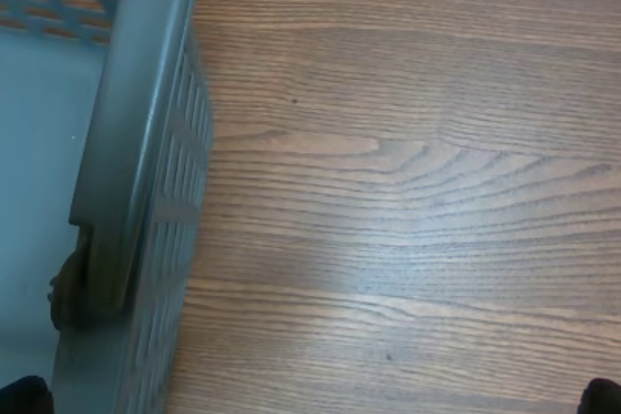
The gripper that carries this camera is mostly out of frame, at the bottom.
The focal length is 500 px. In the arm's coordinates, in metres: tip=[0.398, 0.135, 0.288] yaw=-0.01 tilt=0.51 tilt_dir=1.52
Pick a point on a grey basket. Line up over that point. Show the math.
Grey basket: pixel (16, 108)
Where the gripper would land: (300, 292)
Error right in the picture ~ -0.224 m
Error up in the picture ~ 0.142 m
Picture right, in the arm's axes = (cos(yaw), sin(yaw)) = (cos(-0.01), sin(-0.01)) = (1.000, -0.010)
Picture up, in the arm's axes = (-sin(yaw), cos(yaw)) = (0.010, 1.000)
Move = error right * picture right + error up * picture up = -0.224 * (1.000, -0.010) + 0.142 * (0.010, 1.000) = (-0.223, 0.144) m
New position = tip + move = (0.398, 0.135) + (-0.223, 0.144) = (0.175, 0.279) m
Length of the move = sqrt((-0.223)**2 + 0.144**2) = 0.265 m
Lined up before the move (within 0.02 m)? 0.265 >= 0.02, so no
